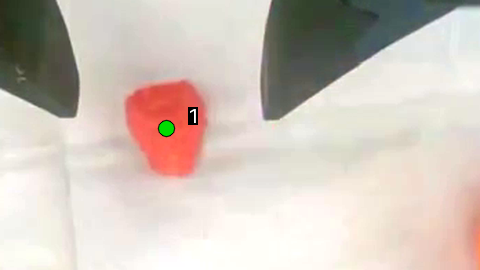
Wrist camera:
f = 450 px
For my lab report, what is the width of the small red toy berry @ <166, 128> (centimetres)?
2.2 cm

